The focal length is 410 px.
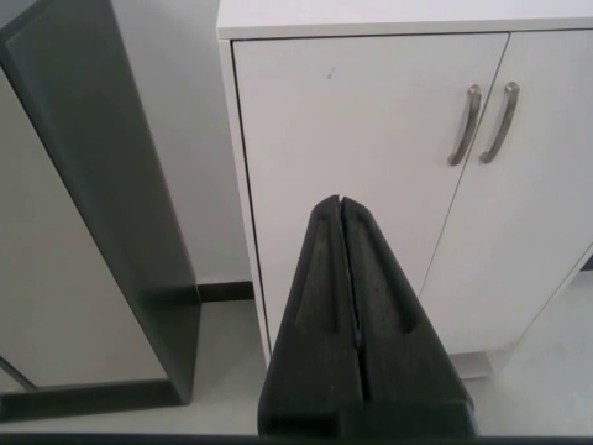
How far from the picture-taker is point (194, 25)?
0.59m

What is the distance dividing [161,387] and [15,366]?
0.25 m

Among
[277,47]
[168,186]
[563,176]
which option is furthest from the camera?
[168,186]

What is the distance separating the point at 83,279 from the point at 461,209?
52.7 centimetres

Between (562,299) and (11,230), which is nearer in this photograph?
(11,230)

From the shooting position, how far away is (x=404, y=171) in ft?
1.61

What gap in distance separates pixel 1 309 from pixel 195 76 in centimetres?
44.5

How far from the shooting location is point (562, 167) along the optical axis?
1.681ft

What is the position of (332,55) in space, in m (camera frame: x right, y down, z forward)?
(0.035, -0.160, 0.385)

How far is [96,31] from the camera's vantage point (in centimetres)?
51.1

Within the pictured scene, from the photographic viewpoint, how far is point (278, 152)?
17.97 inches

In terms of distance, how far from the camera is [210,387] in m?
0.90

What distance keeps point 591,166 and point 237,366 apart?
78.6 cm

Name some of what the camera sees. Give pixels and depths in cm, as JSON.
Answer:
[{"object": "cabinet", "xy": [371, 184], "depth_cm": 50.1}]

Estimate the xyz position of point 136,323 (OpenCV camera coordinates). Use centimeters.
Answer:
(-24.8, 15.6, 62.7)

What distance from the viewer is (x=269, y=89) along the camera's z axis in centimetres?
40.3

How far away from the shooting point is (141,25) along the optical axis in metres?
0.58

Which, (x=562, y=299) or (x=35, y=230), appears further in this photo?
(x=562, y=299)
